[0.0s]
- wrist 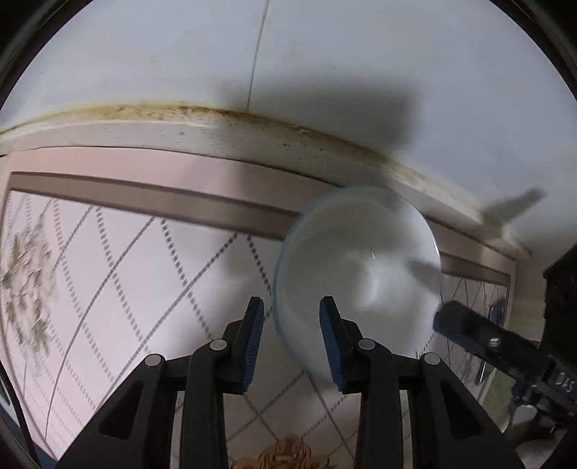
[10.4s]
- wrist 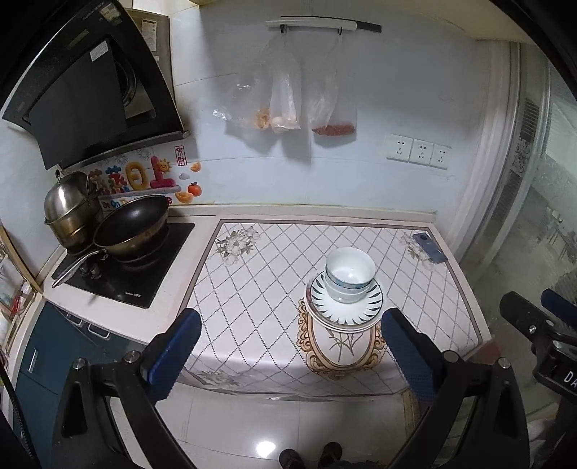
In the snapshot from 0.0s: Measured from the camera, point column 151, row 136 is 12.7 cm away.
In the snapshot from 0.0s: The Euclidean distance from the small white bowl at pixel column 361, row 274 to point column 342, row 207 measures 5.3 cm.
